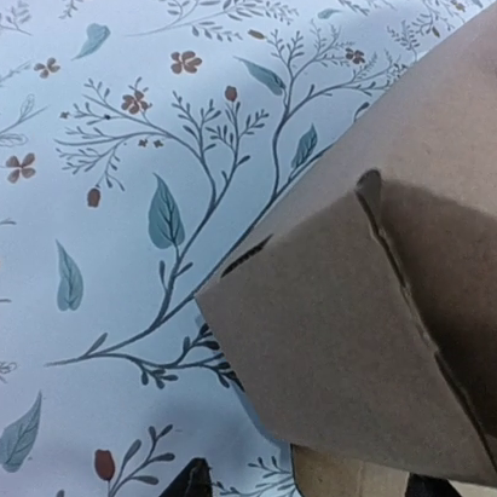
**Pulling the floral cloth at (115, 129) toward the side edge of the photo it's closest to: right or left?**
left

**If a marble started at the floral cloth at (115, 129) and rolled straight toward the left edge of the photo, would it cross the photo's centre line?**
no

